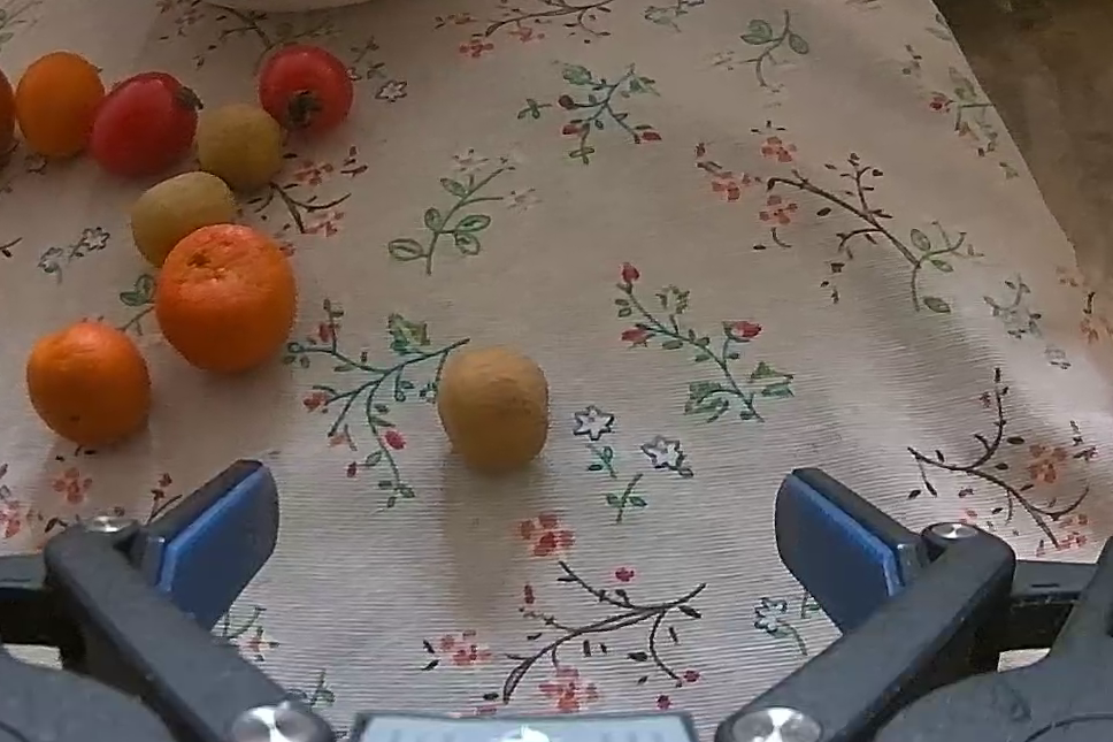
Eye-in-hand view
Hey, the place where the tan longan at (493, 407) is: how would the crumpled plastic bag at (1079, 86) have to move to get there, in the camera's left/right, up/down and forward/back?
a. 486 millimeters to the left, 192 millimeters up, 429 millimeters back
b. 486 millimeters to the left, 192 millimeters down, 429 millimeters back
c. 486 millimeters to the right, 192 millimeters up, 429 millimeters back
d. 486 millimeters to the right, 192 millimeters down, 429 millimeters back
b

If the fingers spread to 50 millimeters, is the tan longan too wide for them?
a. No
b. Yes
a

